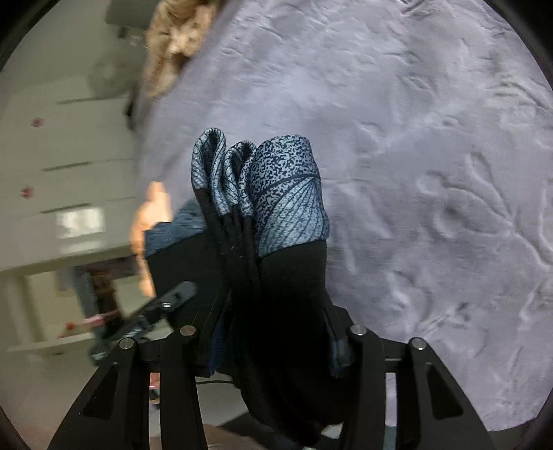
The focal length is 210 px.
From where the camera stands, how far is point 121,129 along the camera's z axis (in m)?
1.459

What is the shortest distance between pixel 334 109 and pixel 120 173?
1.977 m

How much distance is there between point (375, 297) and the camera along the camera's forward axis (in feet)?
0.398

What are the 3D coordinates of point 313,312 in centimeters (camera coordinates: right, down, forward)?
(1.7, 3.1, 8.2)

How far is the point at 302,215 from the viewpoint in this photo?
87 millimetres

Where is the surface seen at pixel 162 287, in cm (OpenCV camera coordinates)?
(-13.2, 6.2, 22.9)

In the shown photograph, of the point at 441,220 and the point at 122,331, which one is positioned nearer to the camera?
the point at 441,220

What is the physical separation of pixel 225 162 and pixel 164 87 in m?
0.598

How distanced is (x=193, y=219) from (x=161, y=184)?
1.217 feet

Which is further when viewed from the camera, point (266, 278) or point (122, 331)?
point (122, 331)

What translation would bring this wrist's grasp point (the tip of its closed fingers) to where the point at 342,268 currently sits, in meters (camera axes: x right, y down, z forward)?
(0.047, -0.014, 0.009)

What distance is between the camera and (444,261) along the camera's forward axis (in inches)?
3.24

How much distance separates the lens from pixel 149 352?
0.065 m

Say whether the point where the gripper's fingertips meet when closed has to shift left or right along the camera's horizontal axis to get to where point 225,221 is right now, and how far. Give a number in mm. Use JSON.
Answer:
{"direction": "left", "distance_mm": 22}

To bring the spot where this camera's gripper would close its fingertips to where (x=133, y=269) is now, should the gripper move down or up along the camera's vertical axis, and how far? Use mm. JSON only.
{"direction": "down", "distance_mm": 574}

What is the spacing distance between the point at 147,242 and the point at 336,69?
0.287m

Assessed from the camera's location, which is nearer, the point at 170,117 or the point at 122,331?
the point at 122,331

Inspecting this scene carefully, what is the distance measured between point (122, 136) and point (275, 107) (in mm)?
2060

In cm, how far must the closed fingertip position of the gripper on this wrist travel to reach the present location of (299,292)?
4.9

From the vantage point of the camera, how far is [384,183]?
0.105 m

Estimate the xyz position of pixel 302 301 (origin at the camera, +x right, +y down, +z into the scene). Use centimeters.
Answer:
(1.3, 2.7, 8.3)

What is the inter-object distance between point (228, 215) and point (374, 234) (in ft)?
0.271

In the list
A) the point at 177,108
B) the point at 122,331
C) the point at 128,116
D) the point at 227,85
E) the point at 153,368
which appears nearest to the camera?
the point at 153,368

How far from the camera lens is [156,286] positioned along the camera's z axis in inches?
9.27

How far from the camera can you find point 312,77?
14.3cm

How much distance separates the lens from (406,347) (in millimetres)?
65

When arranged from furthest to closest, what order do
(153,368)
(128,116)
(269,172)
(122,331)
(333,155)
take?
(128,116), (122,331), (333,155), (269,172), (153,368)
